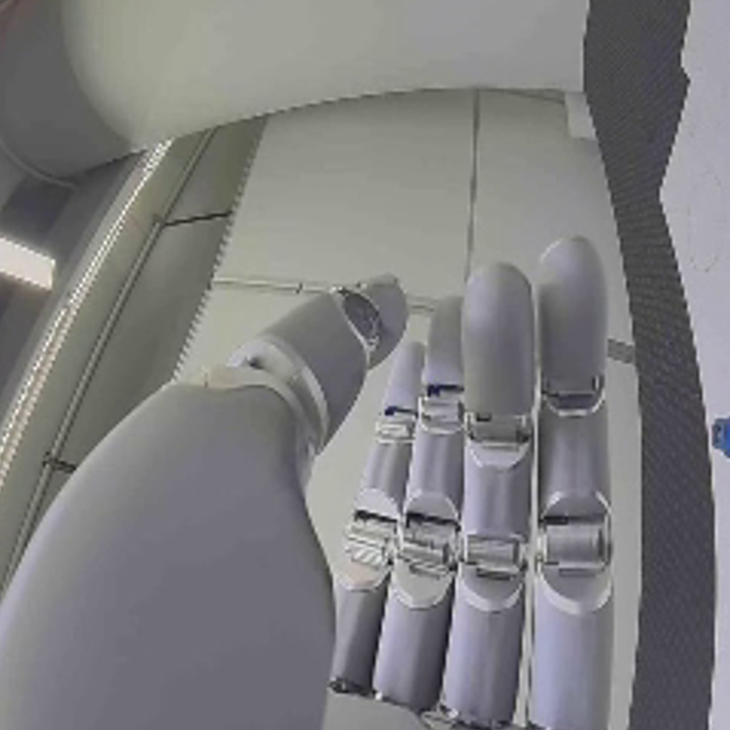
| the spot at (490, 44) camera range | 1.23 meters |
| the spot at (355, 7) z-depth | 1.22 meters |
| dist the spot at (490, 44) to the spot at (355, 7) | 0.44 meters |
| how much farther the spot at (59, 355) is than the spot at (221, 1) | 0.32 meters |
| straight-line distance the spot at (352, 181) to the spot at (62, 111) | 1.33 meters |
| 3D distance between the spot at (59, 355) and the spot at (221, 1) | 1.34 meters |
